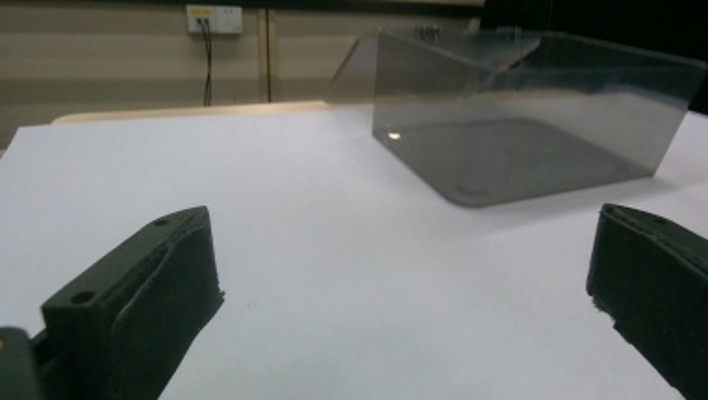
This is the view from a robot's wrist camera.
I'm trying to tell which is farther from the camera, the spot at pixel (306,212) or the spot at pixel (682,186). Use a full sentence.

Comparing the spot at pixel (306,212) with the spot at pixel (682,186), the object at greater depth is the spot at pixel (682,186).

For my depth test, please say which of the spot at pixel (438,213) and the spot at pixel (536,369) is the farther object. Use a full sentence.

Comparing the spot at pixel (438,213) with the spot at pixel (536,369), the object at greater depth is the spot at pixel (438,213).

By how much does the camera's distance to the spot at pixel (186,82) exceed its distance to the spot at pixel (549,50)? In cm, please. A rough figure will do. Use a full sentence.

The spot at pixel (186,82) sits deeper in the scene than the spot at pixel (549,50), by 93 cm.

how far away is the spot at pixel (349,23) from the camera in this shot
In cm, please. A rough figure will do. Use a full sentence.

Measured from the camera, the spot at pixel (349,23) is 153 cm away.

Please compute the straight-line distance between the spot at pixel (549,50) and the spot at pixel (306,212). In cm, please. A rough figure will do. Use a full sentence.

Between the spot at pixel (549,50) and the spot at pixel (306,212), the distance is 35 cm.

